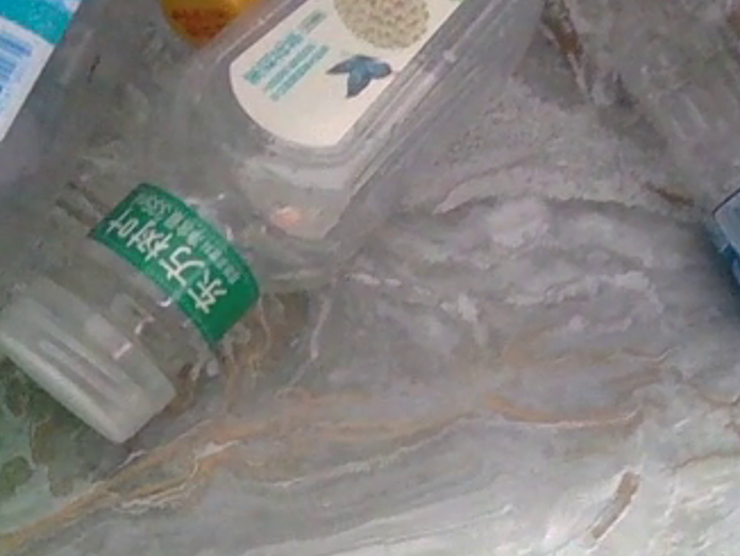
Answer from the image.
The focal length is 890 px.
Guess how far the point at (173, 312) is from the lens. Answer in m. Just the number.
0.205
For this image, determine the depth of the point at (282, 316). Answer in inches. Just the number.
9.9
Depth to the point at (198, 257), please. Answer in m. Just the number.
0.207
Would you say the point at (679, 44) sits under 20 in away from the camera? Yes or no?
yes
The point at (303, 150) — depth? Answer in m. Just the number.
0.208
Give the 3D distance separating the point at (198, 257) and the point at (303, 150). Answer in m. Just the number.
0.034
